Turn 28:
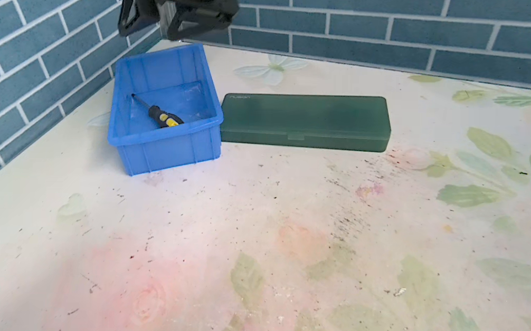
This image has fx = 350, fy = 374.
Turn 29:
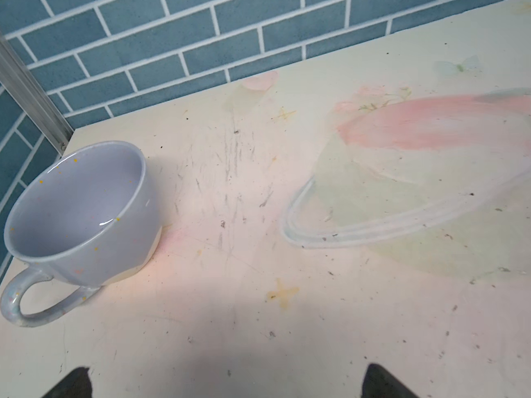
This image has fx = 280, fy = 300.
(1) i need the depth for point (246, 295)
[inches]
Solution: 8.3 inches
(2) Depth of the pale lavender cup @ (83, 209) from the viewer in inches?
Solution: 9.7 inches
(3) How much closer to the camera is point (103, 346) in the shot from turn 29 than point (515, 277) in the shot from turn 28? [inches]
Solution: 5.7 inches
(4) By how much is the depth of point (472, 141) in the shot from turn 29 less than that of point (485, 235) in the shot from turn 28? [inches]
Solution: 3.7 inches
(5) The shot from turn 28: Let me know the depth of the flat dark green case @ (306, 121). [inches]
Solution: 17.5 inches
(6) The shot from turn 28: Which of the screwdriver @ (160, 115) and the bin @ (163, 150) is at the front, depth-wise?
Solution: the bin
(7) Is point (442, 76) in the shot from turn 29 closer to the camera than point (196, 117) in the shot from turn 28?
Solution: yes
